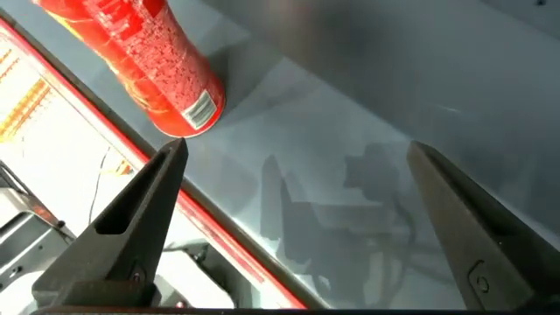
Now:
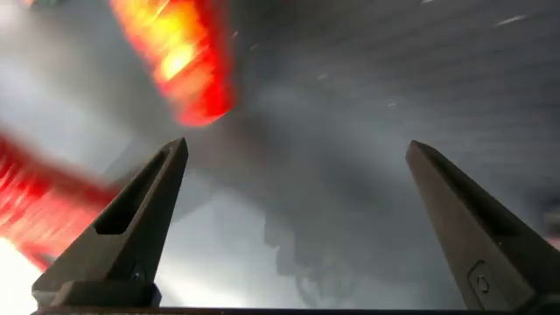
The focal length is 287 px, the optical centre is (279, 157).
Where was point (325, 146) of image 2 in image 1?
[416, 34]
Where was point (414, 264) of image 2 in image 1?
[512, 170]
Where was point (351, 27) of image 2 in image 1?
out of view
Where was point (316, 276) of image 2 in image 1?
[393, 168]
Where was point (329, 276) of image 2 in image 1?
[408, 169]
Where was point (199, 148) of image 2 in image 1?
[269, 26]
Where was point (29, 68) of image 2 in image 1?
out of view
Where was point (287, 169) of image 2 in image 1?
[368, 55]
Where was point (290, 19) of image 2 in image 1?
out of view
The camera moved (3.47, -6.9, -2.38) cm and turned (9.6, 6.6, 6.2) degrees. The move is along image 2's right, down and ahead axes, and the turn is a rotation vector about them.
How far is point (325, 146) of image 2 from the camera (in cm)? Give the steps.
Match in image 1: (416, 34)
Lens distortion: small
Corrected for the turn = (416, 34) rotated by (-9.6, -6.6, -6.2) degrees = (361, 81)
Disparity in y = 81 − 146 = -65 px
Pixels from centre = 81 − 157 = -76 px
Depth = (focal length × move down − pixels from centre × move ahead) / disparity = (287 × (-6.9) − (-76) × (-2.38)) / (-65) = (-1980.3 − 180.88) / (-65) = -2161.18 / (-65) = 33.2 cm
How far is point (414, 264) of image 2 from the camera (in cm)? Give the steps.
Match in image 1: (512, 170)
Lens distortion: small
Corrected for the turn = (512, 170) rotated by (-9.6, -6.6, -6.2) degrees = (467, 194)
Disparity in y = 194 − 264 = -70 px
Pixels from centre = 194 − 157 = 37 px
Depth = (focal length × move down − pixels from centre × move ahead) / disparity = (287 × (-6.9) − 37 × (-2.38)) / (-70) = (-1980.3 − (-88.06)) / (-70) = -1892.24 / (-70) = 27.0 cm
